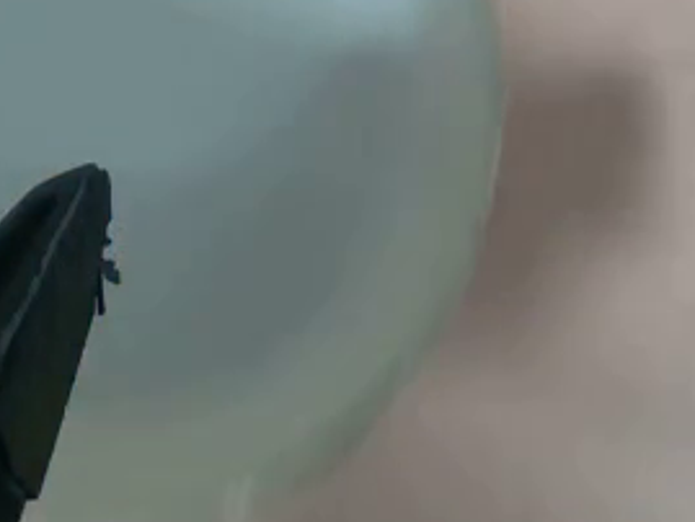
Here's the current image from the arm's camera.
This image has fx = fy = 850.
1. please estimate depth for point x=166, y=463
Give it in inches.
Close to 7.2 inches.
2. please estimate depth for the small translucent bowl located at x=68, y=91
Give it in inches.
Close to 7.5 inches.
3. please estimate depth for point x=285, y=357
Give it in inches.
Close to 7.2 inches.
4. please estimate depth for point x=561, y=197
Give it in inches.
Close to 7.0 inches.
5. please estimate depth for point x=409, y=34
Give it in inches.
Close to 6.9 inches.
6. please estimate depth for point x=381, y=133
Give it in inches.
Close to 7.2 inches.
